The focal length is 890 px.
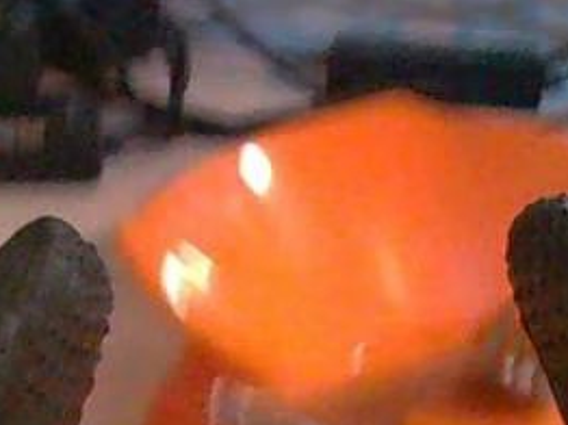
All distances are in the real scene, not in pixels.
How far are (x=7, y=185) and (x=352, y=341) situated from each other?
0.676 ft

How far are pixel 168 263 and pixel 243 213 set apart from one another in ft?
0.178

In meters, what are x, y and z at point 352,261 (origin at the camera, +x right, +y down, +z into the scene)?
(0.021, 0.016, 0.282)

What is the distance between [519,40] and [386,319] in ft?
1.134

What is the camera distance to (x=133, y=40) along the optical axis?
1.913ft

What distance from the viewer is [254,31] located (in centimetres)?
61.7

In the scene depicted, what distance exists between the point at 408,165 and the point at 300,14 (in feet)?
1.096

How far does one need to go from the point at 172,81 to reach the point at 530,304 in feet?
1.237

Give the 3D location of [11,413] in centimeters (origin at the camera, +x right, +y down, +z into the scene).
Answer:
(-2.2, 1.7, 7.1)

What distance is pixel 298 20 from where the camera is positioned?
613 mm

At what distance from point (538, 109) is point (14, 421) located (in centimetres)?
51.2

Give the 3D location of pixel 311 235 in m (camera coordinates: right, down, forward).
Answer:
(0.008, 0.007, 0.276)

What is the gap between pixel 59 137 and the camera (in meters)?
0.397

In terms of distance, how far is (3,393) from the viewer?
70mm

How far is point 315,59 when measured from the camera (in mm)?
573

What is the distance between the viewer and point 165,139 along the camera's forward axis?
46.3cm

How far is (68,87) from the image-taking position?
0.512 metres

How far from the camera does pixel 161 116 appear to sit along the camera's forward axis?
469 millimetres
